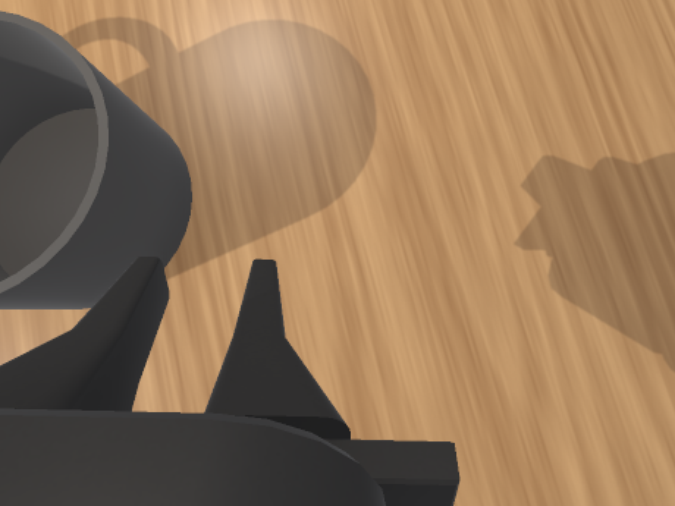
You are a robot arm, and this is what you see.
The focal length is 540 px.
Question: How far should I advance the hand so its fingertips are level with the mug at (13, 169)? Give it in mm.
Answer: 115 millimeters

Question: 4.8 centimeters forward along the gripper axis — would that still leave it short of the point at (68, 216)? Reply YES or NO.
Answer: YES

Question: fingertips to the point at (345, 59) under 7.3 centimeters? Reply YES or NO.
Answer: NO

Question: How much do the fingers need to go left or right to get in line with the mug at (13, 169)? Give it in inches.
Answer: 4.7 inches to the left

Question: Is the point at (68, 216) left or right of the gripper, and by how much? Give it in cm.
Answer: 9.3 centimeters to the left

